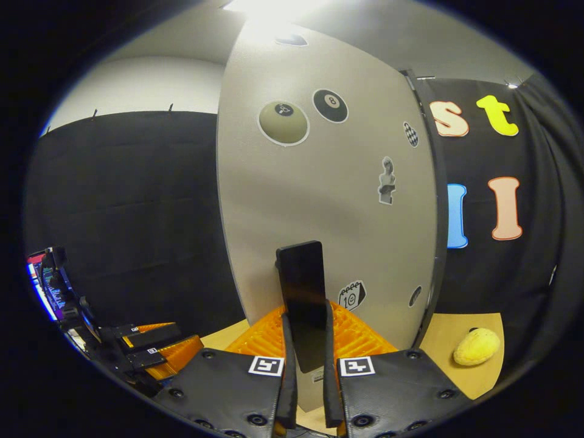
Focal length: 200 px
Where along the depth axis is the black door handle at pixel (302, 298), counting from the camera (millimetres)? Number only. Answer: 118
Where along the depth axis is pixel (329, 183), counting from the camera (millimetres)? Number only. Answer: 159
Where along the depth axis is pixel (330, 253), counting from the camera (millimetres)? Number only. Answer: 157
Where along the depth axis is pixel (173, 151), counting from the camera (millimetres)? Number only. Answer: 708
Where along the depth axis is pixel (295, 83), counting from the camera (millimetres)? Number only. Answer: 145
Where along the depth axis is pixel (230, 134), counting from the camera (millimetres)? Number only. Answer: 120
